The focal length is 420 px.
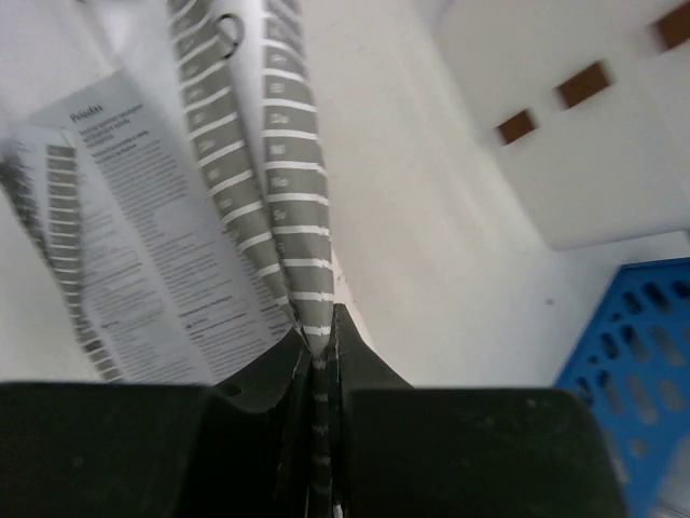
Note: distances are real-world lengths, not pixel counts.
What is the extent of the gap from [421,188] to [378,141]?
6.0 cm

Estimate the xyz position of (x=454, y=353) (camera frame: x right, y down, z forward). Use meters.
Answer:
(0.104, 0.084, 0.401)

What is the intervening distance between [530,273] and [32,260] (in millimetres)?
443

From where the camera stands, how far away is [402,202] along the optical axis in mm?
404

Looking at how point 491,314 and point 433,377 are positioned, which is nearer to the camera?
point 433,377

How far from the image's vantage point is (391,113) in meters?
0.41

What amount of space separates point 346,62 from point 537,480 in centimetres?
42.9

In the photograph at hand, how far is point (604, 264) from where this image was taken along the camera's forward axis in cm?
46.8

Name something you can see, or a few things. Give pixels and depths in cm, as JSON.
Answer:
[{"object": "drawer box", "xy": [573, 119], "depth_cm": 33.5}]

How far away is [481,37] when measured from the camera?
370mm

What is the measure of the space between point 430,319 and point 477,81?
230 mm

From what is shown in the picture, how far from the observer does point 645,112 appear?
28.9 centimetres

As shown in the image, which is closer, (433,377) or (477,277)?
(433,377)

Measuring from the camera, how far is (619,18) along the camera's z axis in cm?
27.4

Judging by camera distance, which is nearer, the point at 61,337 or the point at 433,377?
the point at 61,337

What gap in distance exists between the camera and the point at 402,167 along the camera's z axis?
40.8 cm

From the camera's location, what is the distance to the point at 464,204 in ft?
1.39

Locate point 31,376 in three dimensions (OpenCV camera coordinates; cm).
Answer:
(-22.4, 7.9, 29.9)
